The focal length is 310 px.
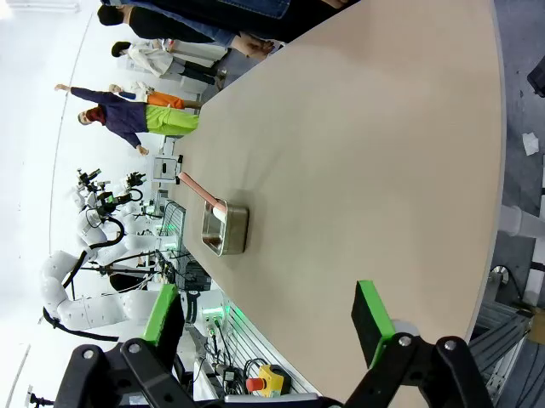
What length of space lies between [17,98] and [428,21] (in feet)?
17.241

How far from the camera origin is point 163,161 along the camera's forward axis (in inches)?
100.55

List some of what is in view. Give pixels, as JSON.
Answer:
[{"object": "pan", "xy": [223, 230]}]

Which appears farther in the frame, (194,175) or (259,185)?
(194,175)

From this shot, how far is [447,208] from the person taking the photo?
10.58 inches

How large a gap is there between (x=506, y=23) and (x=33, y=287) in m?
5.806

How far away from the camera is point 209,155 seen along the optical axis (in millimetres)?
1044

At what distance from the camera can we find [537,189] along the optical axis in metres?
0.734

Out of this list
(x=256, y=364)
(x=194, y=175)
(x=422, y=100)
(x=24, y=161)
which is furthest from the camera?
(x=24, y=161)

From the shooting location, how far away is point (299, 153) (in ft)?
1.721

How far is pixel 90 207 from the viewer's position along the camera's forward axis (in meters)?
1.113

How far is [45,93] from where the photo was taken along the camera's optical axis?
11.668ft

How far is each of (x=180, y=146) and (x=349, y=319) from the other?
2687 mm

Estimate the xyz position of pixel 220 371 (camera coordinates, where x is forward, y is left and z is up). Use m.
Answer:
(1.052, 0.202, -0.617)

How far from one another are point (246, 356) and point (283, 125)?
0.768 m

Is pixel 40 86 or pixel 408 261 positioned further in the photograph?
pixel 40 86

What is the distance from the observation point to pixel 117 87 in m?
4.182

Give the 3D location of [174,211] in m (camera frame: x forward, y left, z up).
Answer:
(2.588, 0.859, -0.013)
